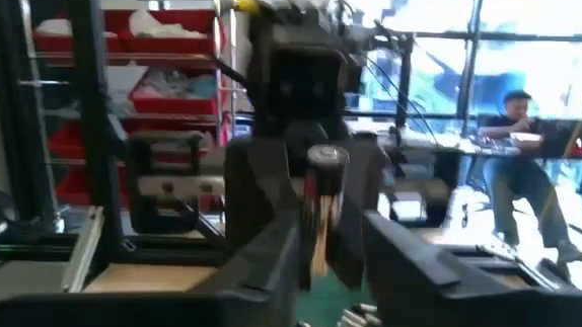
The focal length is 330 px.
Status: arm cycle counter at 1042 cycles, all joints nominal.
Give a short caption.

Robot gripper in a workshop

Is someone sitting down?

Yes, on the right

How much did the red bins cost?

Can't tell from the photo

Give me the depth of the spot at (193, 50). Measure in metres. Round it. Reply in plain English.

The z-distance from the camera to the spot at (193, 50) is 2.1 m.

which is deeper the point @ (323, 203) or the spot at (434, 36)
Reply in plain English.

Measured from the camera, the farther of the point @ (323, 203) and the spot at (434, 36) is the spot at (434, 36).

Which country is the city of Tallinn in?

Tallinn is in Estonia.

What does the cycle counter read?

The cycle counter reads 1042 cycles.

